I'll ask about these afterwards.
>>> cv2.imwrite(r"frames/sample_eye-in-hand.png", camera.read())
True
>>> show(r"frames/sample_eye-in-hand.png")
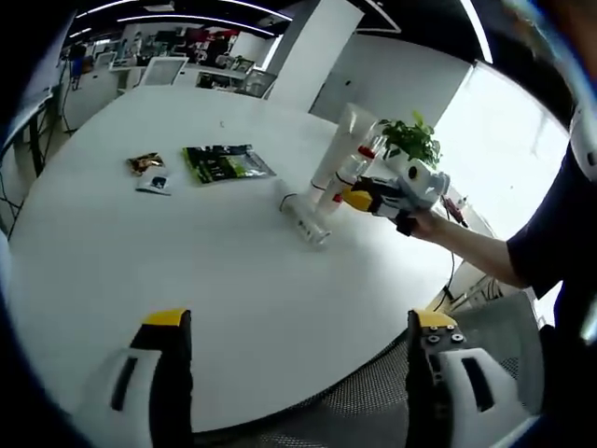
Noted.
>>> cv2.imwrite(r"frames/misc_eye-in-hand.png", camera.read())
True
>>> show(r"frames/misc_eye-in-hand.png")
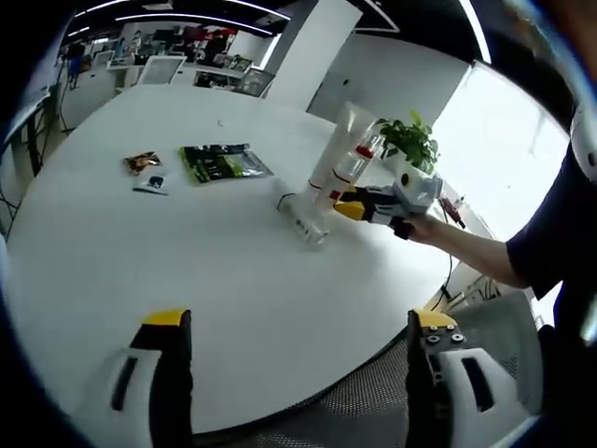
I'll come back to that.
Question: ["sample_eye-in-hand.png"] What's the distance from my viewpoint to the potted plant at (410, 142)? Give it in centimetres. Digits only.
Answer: 82.6

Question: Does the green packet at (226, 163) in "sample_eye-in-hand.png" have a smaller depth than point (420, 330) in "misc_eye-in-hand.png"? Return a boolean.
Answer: false

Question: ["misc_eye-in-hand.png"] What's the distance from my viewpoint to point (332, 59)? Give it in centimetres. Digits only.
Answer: 217.2

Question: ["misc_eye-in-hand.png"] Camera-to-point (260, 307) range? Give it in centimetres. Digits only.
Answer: 18.2

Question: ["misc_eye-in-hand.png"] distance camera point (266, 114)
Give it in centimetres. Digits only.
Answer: 69.6

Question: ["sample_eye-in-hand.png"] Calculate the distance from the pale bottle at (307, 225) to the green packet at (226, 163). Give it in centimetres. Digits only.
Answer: 19.2

